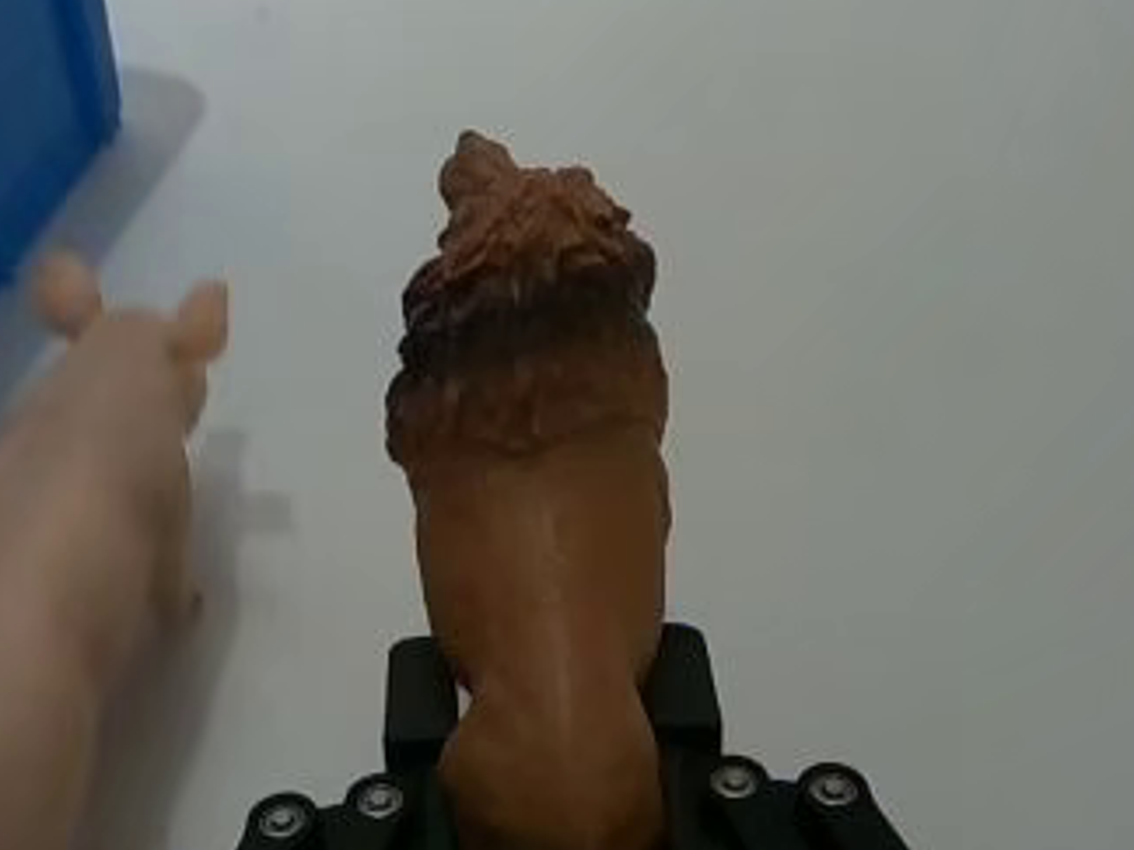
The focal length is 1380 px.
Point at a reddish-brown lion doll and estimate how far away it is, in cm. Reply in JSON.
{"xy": [526, 494], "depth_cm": 15.3}
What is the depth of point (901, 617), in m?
0.223
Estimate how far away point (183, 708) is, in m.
0.205
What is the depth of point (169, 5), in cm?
34.7
